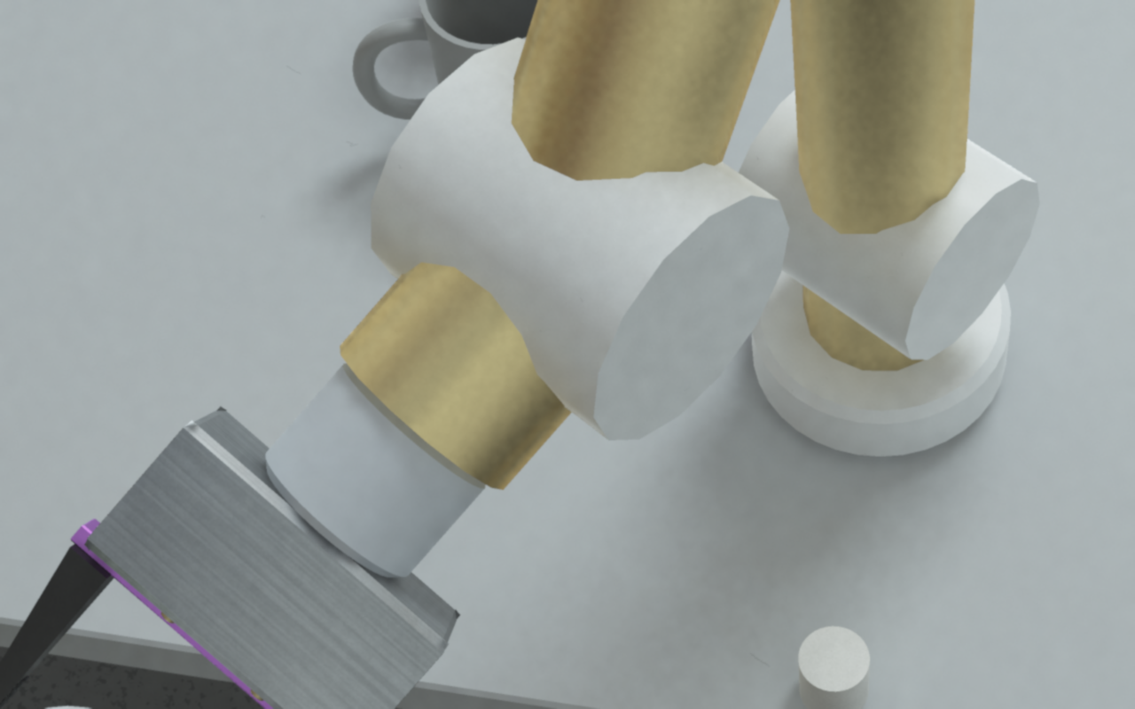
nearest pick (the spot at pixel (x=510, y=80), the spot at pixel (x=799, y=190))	The spot at pixel (x=510, y=80)
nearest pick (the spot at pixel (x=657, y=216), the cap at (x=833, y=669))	The spot at pixel (x=657, y=216)
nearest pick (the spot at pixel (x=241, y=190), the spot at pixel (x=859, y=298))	The spot at pixel (x=859, y=298)
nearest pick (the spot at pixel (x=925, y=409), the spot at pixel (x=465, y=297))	The spot at pixel (x=465, y=297)
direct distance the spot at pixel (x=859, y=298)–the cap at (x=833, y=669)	143 mm
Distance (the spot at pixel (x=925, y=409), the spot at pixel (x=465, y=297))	341 mm
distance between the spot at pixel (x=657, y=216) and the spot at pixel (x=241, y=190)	486 mm
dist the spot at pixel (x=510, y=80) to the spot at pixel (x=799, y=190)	248 mm
